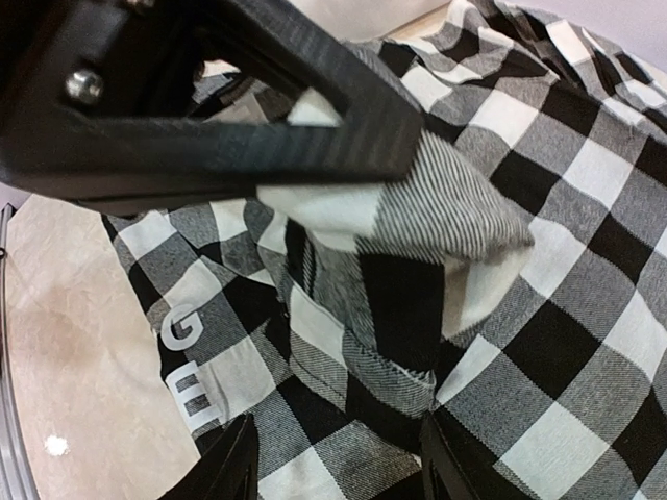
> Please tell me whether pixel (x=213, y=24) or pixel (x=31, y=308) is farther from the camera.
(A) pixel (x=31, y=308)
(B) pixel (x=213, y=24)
A
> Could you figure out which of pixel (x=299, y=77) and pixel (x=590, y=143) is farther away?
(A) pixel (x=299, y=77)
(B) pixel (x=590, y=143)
B
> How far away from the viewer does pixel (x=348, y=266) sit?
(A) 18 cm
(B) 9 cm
B
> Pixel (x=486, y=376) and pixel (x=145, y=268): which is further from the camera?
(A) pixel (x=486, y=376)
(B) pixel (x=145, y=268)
B
